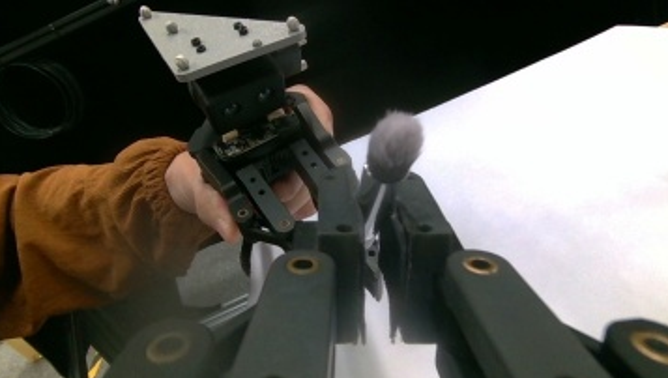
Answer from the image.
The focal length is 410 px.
Input: Say the depth of pixel x=575, y=283. Tell me briefly.
Output: The camera is 231mm from pixel x=575, y=283.
Input: Give the depth of pixel x=328, y=51 relative to the camera. Tell me briefly.
Output: Estimated at 817mm.
Input: Which object, pixel x=412, y=292 or pixel x=223, y=116, has more distance to the camera? Tell me briefly.
Output: Probably pixel x=223, y=116.
Input: Can you tell me whether pixel x=249, y=332 or pixel x=547, y=118 is closer to the camera? Tell me briefly.
Output: Pixel x=249, y=332 is nearer the lens.
